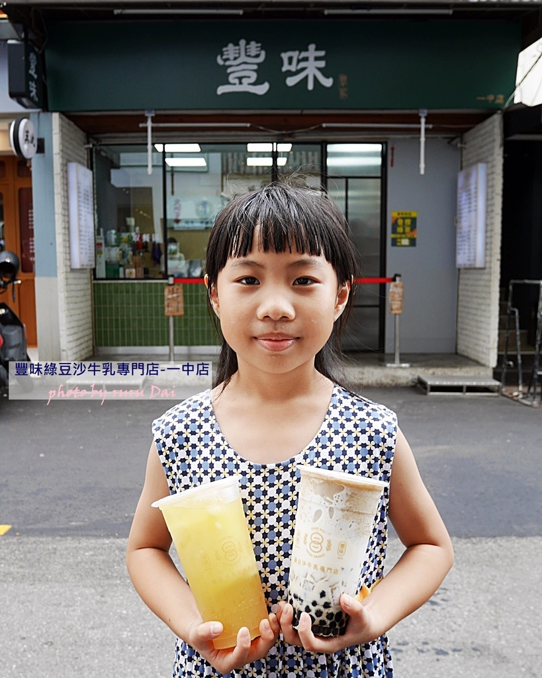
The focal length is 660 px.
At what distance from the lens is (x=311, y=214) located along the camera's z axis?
135 cm

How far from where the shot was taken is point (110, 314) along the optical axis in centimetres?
1055

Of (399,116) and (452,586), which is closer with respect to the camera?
(452,586)

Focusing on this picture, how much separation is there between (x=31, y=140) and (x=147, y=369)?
338 centimetres

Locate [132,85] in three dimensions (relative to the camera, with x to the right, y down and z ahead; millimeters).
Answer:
(-1836, -3360, 8750)

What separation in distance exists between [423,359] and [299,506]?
29.8ft

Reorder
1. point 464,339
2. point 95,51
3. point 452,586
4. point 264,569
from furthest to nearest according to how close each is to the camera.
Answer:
point 464,339
point 95,51
point 452,586
point 264,569

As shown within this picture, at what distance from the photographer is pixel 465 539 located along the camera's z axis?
4039mm

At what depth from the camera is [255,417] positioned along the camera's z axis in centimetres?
143

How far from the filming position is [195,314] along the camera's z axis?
10500mm

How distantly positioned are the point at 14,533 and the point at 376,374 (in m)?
5.89

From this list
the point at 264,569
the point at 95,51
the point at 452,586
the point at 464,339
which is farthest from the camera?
the point at 464,339

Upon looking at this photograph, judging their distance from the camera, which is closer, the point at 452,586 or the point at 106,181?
the point at 452,586

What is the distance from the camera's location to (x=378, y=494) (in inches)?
44.6

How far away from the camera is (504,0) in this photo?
739 centimetres

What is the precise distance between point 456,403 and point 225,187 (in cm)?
499

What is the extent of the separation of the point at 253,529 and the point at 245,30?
847 centimetres

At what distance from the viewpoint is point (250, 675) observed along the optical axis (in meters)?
1.37

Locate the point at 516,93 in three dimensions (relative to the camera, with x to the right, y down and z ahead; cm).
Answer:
(114, -114, 305)

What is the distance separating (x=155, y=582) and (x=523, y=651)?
2.22 meters

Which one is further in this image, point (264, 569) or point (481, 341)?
point (481, 341)

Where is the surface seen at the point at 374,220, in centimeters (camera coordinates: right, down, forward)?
(165, -189, 1056)

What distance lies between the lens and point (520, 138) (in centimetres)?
991
